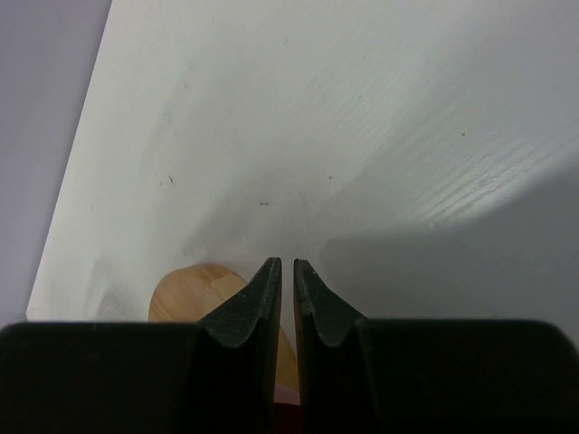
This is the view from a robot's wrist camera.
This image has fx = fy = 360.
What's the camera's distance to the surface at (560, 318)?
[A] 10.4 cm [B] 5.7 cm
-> [A] 10.4 cm
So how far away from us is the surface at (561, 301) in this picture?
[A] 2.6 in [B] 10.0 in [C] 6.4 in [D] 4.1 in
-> [D] 4.1 in
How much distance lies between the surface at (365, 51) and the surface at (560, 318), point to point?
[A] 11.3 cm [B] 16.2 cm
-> [A] 11.3 cm
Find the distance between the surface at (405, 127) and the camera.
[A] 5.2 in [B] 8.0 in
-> [A] 5.2 in
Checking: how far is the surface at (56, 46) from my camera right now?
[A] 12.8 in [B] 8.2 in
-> [A] 12.8 in
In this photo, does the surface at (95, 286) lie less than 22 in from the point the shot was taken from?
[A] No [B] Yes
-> [B] Yes
